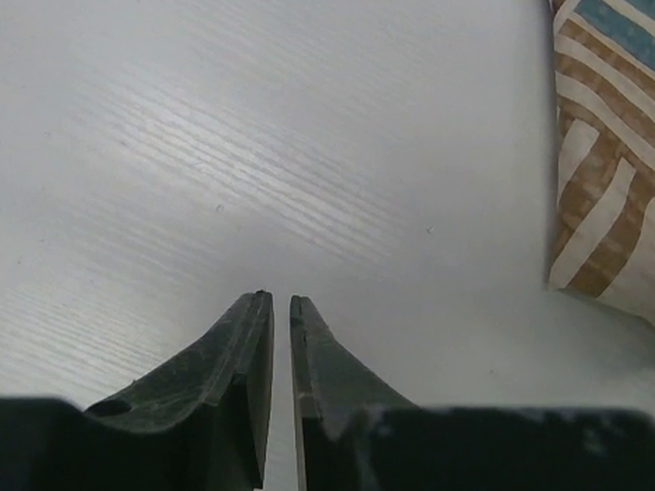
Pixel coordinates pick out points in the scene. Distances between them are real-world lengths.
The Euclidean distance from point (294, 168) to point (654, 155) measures 0.155 m.
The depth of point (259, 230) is 0.227 m.
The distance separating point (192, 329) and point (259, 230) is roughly 0.050 m.
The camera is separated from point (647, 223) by 0.246 m.
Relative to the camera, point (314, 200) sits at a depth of 0.230 m.
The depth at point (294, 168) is 0.229 m.
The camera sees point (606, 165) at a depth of 0.239 m.
